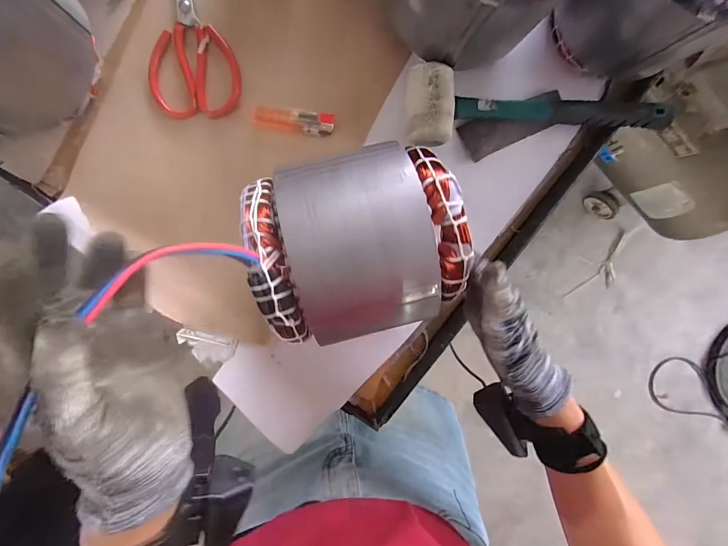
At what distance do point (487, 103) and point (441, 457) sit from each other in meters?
0.44

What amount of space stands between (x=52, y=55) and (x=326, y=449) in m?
0.47

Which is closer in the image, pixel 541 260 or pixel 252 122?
pixel 252 122

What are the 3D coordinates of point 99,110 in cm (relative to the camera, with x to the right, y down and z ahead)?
(-26.7, -16.4, 35.9)

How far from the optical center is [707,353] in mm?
1353

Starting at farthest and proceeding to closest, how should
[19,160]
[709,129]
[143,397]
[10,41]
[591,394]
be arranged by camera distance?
1. [591,394]
2. [709,129]
3. [19,160]
4. [10,41]
5. [143,397]

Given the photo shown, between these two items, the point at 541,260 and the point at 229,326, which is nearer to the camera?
the point at 229,326

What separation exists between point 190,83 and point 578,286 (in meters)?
1.37

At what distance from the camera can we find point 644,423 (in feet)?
4.84

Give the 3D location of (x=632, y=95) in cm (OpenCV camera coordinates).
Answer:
(28.9, -19.1, 38.1)

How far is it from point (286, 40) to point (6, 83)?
24.2 cm

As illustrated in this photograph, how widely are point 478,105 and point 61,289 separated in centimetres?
37.4

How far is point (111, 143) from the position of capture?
358 millimetres

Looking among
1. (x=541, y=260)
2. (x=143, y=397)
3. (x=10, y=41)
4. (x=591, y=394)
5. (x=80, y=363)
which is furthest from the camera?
(x=591, y=394)

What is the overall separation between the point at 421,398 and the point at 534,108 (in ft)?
1.52

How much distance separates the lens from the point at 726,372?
1360 mm

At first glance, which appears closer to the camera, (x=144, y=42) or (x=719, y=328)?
(x=144, y=42)

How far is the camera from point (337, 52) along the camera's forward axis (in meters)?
0.38

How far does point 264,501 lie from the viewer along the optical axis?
37.6 centimetres

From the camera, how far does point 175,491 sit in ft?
0.70

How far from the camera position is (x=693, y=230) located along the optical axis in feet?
3.28

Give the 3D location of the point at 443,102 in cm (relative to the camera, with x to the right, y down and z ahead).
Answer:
(7.7, -16.4, 34.1)

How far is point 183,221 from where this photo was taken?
379 mm
